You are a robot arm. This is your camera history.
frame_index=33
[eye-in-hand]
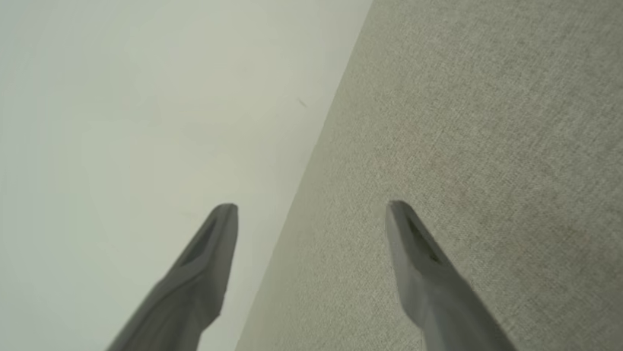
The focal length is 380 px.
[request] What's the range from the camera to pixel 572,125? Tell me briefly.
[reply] Around 5.3 inches.
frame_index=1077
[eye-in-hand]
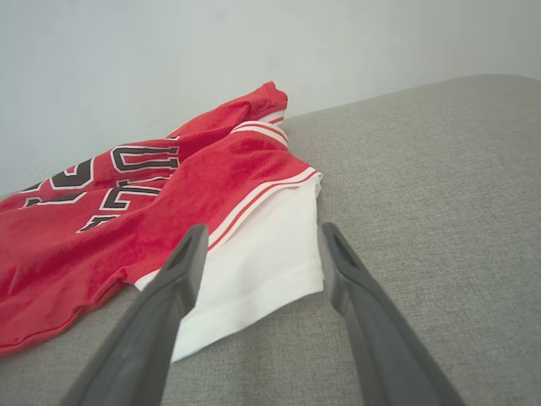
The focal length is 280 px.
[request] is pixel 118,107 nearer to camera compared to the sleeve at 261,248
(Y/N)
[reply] N
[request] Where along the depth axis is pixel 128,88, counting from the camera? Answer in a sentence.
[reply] Pixel 128,88 sits about 22.2 inches away.
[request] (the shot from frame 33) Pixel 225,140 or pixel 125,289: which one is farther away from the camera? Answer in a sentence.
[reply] That's pixel 125,289.
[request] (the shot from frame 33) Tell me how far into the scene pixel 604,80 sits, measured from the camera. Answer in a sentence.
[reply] Its depth is about 5.0 inches.
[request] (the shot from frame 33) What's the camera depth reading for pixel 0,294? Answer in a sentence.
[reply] I'd estimate 29.9 inches.
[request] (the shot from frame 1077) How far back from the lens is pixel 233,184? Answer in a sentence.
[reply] It's about 9.1 inches away.
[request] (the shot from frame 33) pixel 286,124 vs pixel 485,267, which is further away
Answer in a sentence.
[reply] The farther one is pixel 286,124.
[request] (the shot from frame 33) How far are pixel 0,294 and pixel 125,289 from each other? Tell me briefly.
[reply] Straight line: 10.1 inches.
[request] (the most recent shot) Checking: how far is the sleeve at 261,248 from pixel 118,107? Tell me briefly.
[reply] About 22.0 inches apart.
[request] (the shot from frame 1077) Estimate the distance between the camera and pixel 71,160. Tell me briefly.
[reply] Approximately 25.3 inches.
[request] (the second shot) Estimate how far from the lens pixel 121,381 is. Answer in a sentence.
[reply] It's roughly 2.1 inches from the lens.
